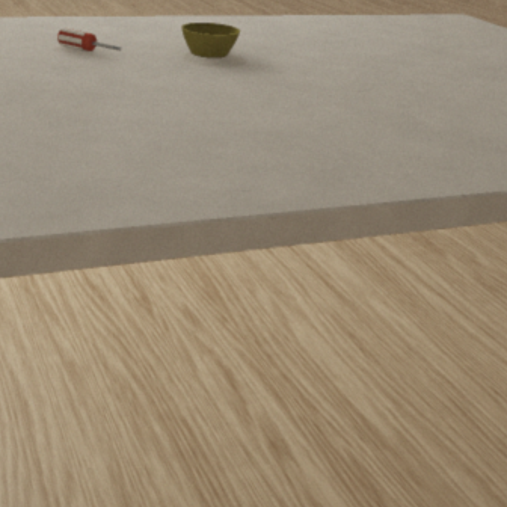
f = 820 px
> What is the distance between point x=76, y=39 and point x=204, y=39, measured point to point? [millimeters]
160 millimetres
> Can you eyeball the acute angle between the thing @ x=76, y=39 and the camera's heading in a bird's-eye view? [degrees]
65 deg
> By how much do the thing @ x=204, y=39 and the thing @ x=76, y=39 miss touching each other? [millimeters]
87 millimetres
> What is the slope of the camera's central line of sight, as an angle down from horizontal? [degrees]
27 deg
